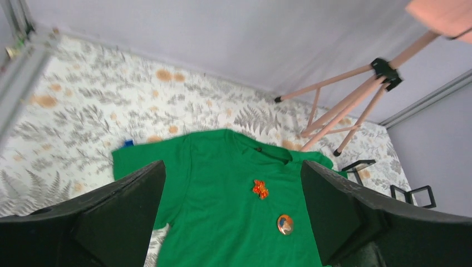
**Does the TCP fall short of the shirt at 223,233 after 7 inches along its heading?**
No

**The brooch at 259,189 — how far ahead of the fingertips along the approach axis?**
7.2 inches

**I need to center on the shirt. Shift left or right?**
Left

**Tell me the sideways distance I'd have to cover to line up with the brooch at 259,189.**
Right 2.2 inches

